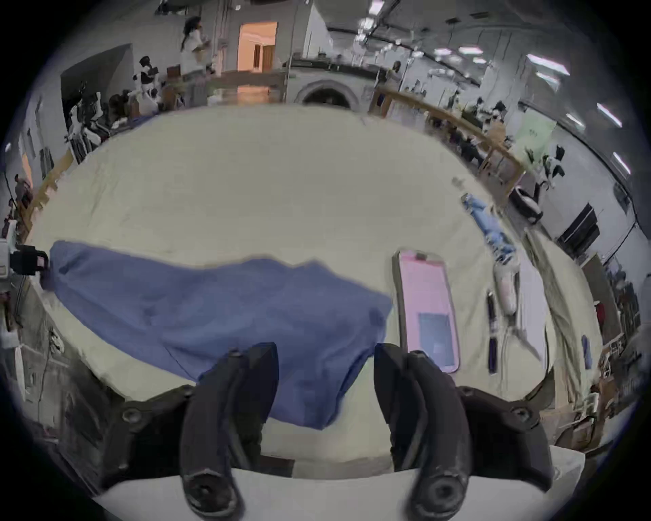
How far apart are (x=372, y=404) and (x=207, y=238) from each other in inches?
8.55

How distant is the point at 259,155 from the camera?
0.282 meters

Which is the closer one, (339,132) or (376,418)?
(376,418)

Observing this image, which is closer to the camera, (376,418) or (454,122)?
(376,418)

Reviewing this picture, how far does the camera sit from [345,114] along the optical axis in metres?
0.550

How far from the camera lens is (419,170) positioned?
36.4cm

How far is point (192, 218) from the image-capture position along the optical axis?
18.9 centimetres

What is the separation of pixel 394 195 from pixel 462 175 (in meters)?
0.386

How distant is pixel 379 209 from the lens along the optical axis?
249 mm

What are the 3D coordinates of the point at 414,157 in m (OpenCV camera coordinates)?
(0.224, -0.257, 0.406)

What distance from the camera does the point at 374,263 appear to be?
19.5cm

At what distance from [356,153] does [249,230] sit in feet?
0.895

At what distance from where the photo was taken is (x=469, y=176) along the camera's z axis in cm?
47.0

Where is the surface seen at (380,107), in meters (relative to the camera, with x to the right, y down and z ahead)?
(0.388, -1.075, 1.039)

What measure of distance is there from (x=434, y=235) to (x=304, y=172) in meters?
0.211

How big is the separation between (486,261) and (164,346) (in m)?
0.416

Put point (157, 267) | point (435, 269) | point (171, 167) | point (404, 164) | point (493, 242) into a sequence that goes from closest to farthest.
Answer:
point (157, 267) < point (435, 269) < point (171, 167) < point (493, 242) < point (404, 164)

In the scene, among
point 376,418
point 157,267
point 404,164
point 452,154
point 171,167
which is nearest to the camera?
point 376,418

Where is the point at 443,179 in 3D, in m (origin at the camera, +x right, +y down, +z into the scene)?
(0.278, -0.190, 0.374)

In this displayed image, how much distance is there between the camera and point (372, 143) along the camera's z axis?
15.59 inches

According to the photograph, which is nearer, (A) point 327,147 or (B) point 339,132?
(A) point 327,147

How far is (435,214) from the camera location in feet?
0.904

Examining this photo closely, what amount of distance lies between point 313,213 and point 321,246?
4.9 cm
